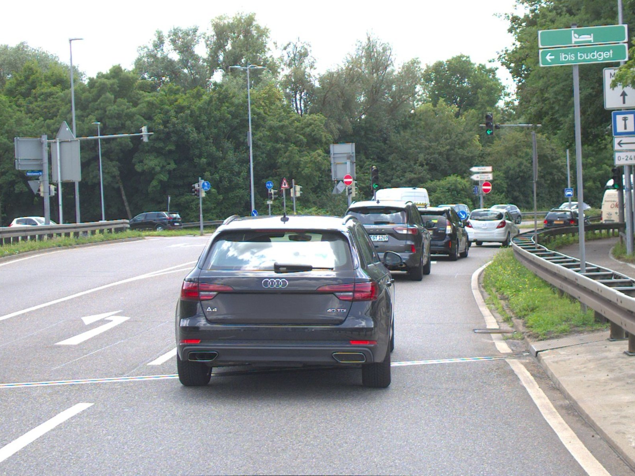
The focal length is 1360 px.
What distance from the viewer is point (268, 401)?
35.1ft

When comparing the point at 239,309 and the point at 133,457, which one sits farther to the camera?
the point at 239,309

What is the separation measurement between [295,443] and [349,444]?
0.36 m

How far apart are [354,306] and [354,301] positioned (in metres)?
0.03

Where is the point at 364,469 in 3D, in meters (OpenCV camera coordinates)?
(0.28, 1.35, 7.96)

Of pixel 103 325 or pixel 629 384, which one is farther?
pixel 103 325

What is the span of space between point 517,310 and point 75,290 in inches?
340

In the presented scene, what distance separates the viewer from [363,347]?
10.3 m

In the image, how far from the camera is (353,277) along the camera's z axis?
10363mm

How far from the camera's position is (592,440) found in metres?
8.96

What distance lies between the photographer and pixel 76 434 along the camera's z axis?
9.16m

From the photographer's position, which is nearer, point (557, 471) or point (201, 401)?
point (557, 471)

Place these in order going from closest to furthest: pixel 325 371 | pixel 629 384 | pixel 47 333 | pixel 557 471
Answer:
pixel 557 471 < pixel 325 371 < pixel 629 384 < pixel 47 333

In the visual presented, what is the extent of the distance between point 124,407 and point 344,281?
1931 mm

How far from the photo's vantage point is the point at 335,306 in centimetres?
1027

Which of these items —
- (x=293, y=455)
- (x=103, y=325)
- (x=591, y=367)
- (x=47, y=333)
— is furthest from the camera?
(x=103, y=325)

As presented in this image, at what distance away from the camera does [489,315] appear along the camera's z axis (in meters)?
19.3

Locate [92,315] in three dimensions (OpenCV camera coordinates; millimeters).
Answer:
(-3158, 1090, 19066)

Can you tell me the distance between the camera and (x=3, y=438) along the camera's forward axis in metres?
8.91

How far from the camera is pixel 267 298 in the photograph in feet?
33.9

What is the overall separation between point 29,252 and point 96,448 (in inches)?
1186

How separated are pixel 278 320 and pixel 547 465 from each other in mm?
2924

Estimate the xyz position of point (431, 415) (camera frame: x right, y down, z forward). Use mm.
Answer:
(846, 1307, 10103)
